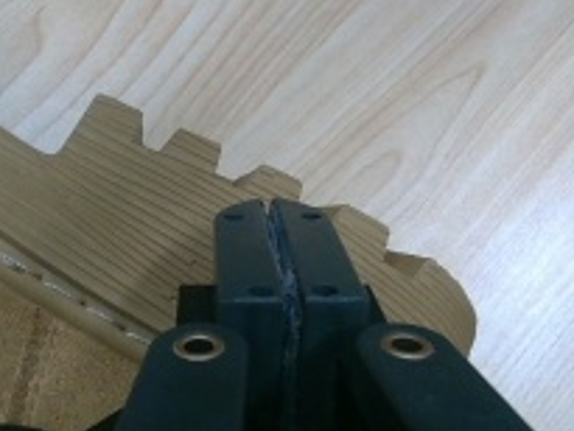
Estimate how far from the lens the surface at (183, 239) is. I need it in inches. Tell me briefly.
Measured from the camera, the surface at (183, 239) is 4.4 inches away.

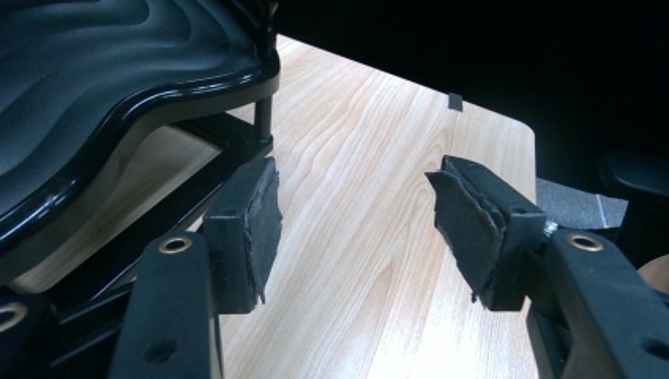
Estimate how far from the lens the surface at (379, 60) is. I need it in inches. Tell me briefly.
Measured from the camera, the surface at (379, 60) is 45.6 inches away.

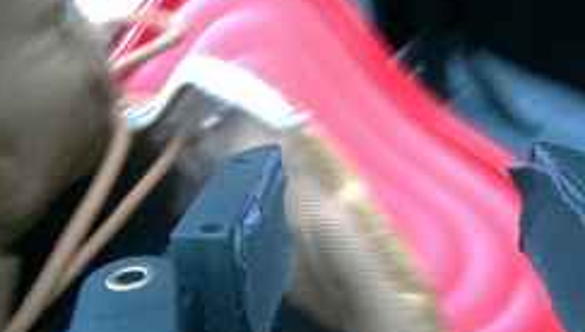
Estimate how far from the lens the surface at (504, 27) is. I need it in inches. Tell me briefly.
Measured from the camera, the surface at (504, 27) is 55.9 inches away.

